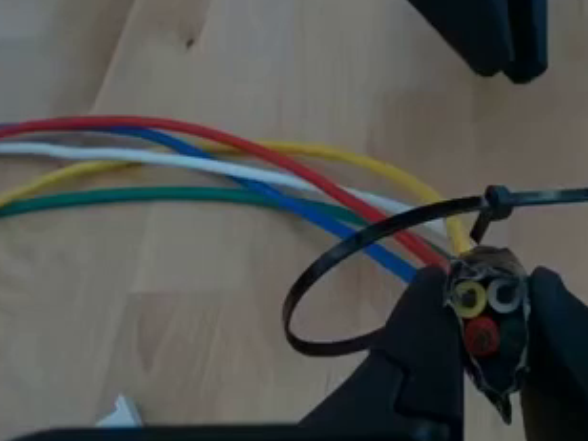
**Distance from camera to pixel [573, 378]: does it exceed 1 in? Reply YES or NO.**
YES

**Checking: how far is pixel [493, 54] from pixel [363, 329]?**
4.0 in

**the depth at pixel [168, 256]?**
9.9 in

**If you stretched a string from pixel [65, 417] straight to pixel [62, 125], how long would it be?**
5.1 in

